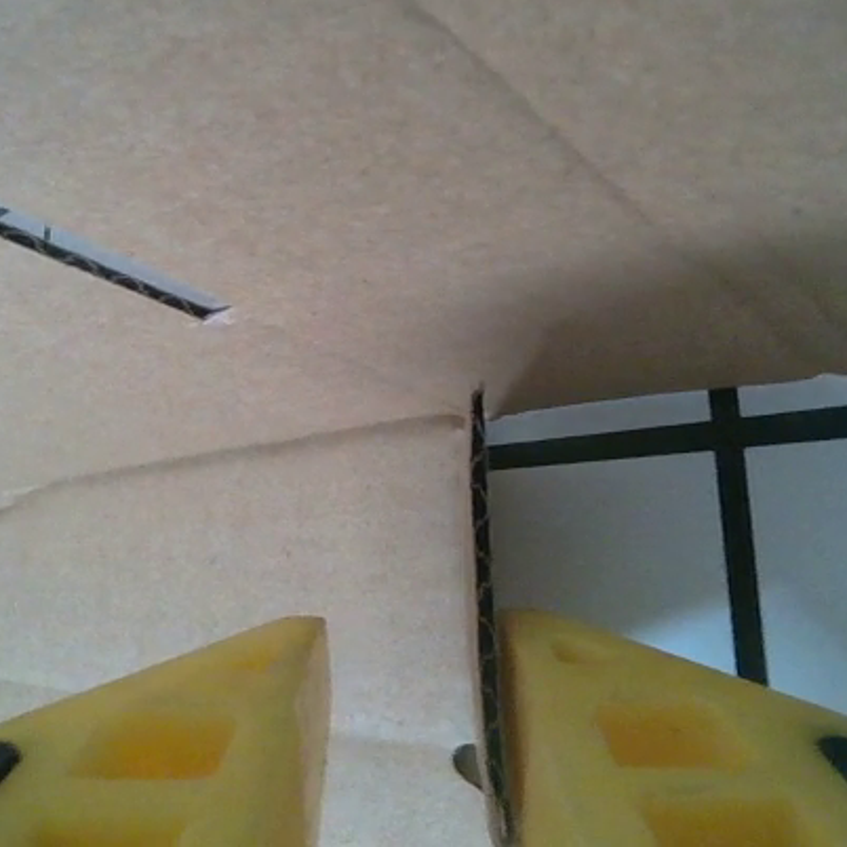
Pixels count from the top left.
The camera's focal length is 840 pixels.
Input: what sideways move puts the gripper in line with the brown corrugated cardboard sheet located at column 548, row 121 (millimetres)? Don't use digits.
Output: Right ten millimetres.
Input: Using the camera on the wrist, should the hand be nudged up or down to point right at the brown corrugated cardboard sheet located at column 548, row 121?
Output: Up.
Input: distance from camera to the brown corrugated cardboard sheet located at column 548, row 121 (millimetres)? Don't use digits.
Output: Sixty-three millimetres.
